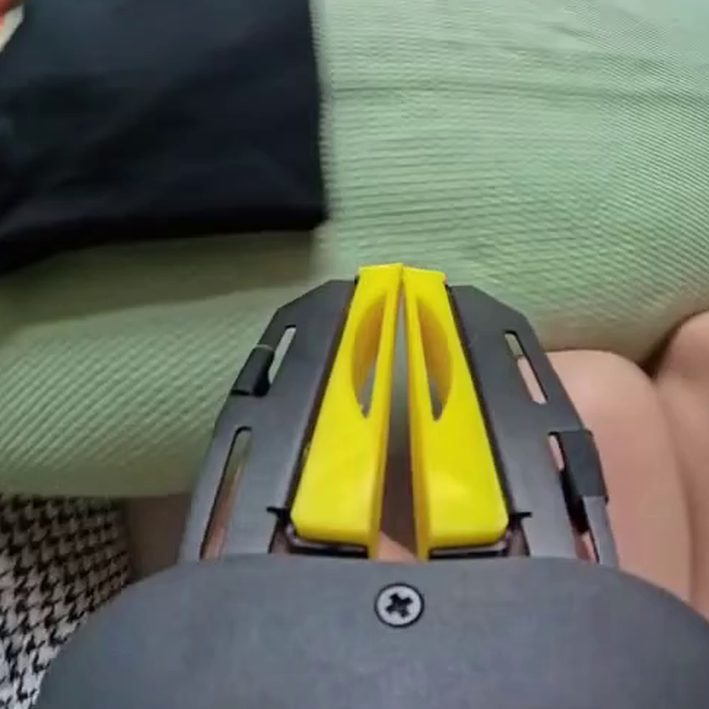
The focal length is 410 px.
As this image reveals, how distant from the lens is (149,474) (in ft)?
0.95

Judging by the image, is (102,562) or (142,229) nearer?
(142,229)

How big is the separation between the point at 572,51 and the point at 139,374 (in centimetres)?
50.3

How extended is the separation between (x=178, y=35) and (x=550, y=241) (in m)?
0.33

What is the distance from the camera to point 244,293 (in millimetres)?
276

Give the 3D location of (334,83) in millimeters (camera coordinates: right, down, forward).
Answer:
(-22, -222, 292)

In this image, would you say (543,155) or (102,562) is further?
(102,562)

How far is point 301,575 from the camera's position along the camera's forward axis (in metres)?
0.06

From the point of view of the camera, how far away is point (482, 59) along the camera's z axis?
1.006ft

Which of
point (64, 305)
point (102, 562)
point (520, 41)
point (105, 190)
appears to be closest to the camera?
point (105, 190)

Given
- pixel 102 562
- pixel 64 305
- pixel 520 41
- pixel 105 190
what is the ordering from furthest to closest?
pixel 102 562 > pixel 520 41 > pixel 64 305 > pixel 105 190

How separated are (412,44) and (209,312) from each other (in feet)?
0.97

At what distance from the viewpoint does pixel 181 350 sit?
0.879 feet

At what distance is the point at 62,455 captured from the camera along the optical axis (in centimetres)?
26.9

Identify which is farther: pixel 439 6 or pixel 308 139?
pixel 439 6

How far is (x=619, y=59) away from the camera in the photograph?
12.34 inches

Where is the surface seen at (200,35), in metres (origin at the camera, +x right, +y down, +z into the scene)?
(-0.123, -0.229, 0.234)

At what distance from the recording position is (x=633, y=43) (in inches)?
12.55

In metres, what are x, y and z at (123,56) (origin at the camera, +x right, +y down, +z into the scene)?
(-0.180, -0.208, 0.224)

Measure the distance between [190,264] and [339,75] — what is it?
0.20 meters

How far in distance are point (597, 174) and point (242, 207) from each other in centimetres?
29.0

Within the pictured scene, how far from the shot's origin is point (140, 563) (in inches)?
27.19

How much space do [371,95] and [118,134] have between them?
201 millimetres
